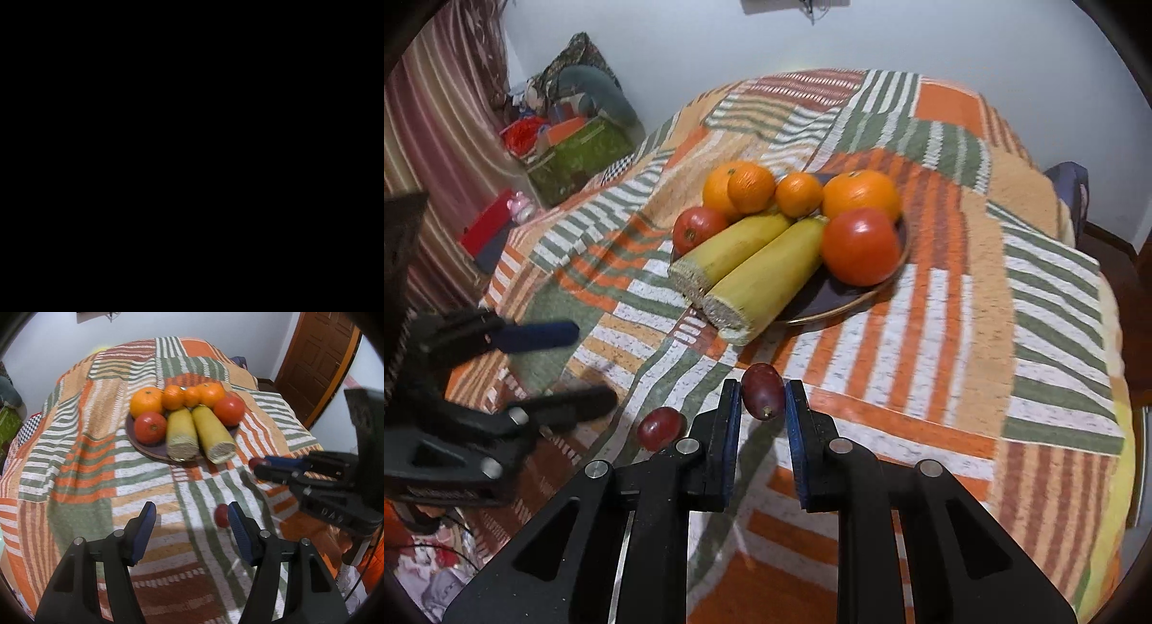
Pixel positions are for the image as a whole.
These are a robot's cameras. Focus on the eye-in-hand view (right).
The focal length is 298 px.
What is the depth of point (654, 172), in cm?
39.7
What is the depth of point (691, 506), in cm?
6.5
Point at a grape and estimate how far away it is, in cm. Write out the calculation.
Pixel: (761, 392)
Edge pixels: (761, 362), (764, 421)
Size in pixels = sqrt((764 - 761)**2 + (421 - 362)**2) = 59 px
Physical size ~ 2.5 cm
Distance from the camera = focal length * physical size / size in pixels = 298 * 2.5 / 59 = 12.6 cm
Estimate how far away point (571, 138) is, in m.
1.01
